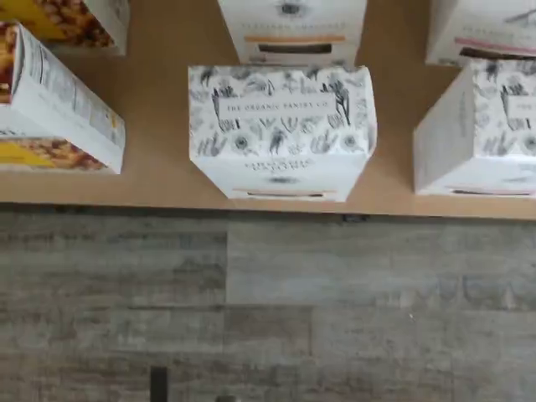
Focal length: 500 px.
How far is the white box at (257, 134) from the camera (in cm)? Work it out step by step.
Actual size ≈ 12.2 cm
Opposite edges: (190, 134), (376, 134)
Apparent size = 376 - 190 = 186 px
Distance from the camera = focal length × actual size / apparent size = 500 × 12.2 / 186 = 32.8 cm
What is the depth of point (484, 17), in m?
0.416
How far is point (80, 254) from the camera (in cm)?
58.9
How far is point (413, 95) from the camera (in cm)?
51.7
